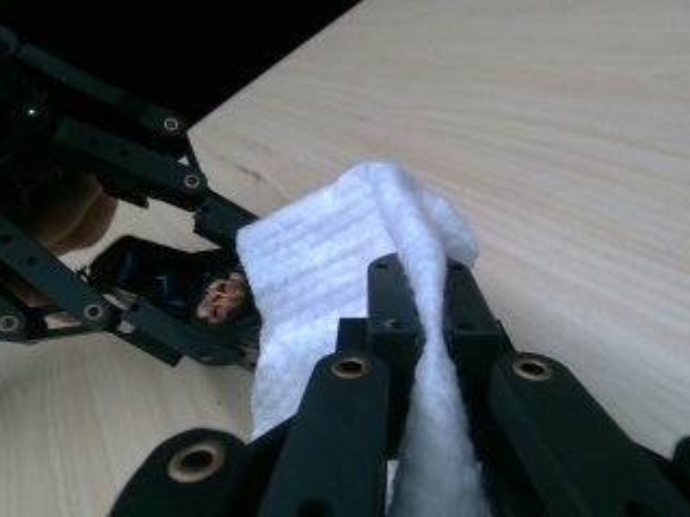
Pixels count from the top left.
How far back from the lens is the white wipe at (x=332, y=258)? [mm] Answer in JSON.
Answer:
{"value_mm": 122}
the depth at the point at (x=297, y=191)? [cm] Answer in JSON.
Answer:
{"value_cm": 30.6}
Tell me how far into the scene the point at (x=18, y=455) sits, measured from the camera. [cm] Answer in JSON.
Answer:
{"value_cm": 24.7}
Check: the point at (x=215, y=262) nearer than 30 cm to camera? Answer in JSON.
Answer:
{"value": true}
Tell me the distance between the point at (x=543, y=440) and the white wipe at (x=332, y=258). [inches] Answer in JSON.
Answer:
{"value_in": 3.0}
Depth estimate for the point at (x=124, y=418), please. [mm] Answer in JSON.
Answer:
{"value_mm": 230}
